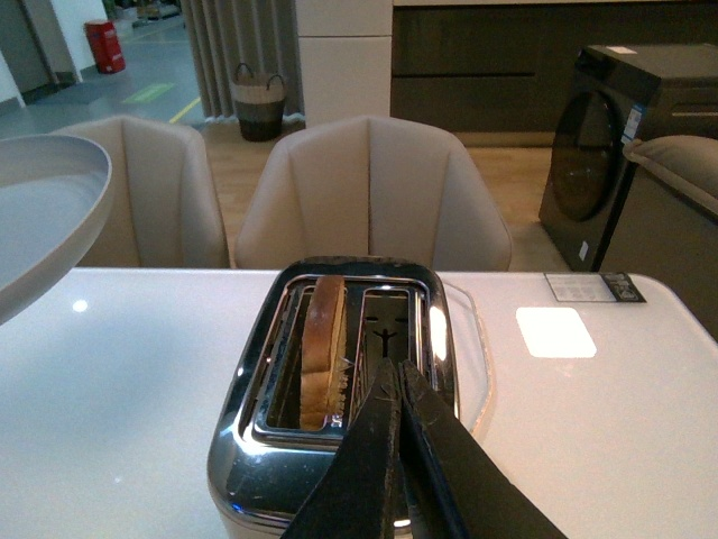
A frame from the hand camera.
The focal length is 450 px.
Q: Point (19, 394) or point (109, 486), which one's closer?
A: point (109, 486)
Q: Determine whether point (64, 523) is positioned at a distance of less than 25 centimetres from the camera. (yes/no)
A: no
Q: What's the distance to point (220, 361) from the camera position?
A: roughly 57.7 centimetres
Q: What depth would a depth sensor at the camera report for point (204, 344)?
A: roughly 60.4 centimetres
Q: Is point (259, 367) or is point (195, 321) the farther one from the camera?
A: point (195, 321)
